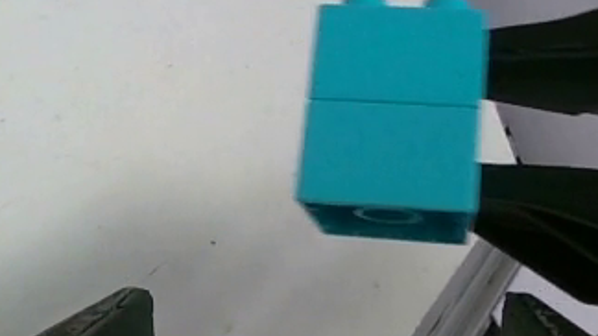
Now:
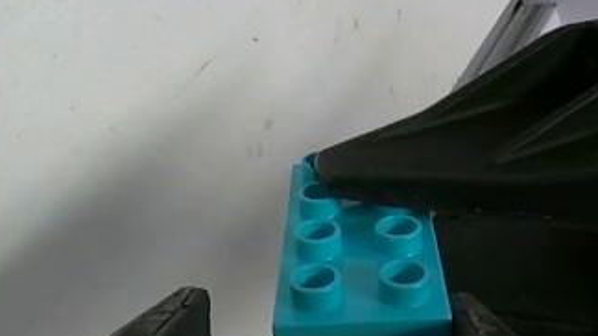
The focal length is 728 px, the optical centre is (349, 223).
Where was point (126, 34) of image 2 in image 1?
[58, 244]
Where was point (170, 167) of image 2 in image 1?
out of view
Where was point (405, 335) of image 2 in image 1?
moved
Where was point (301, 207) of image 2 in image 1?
moved
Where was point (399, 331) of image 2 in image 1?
moved
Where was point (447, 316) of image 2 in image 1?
on the gripper
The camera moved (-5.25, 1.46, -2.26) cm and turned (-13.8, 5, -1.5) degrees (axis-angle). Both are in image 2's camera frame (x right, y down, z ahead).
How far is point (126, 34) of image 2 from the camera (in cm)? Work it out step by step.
Same point in image 1: (58, 244)
Lens distortion: small
Corrected for the turn = (58, 244) rotated by (13.8, -5, 1.5) degrees = (-25, 54)
Shift in x = -25 - 126 = -151 px
Pixels from centre = -25 - 349 = -374 px
Depth = (focal length * move right - pixels from centre * move ahead) / shift = (728 * (-5.25) - (-374) * (-2.26)) / (-151) = (-3822 - 845.24) / (-151) = -4667.24 / (-151) = 30.9 cm
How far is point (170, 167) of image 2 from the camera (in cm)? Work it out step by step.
Same point in image 1: out of view, so can't triangulate
Depth ~ 33.4 cm
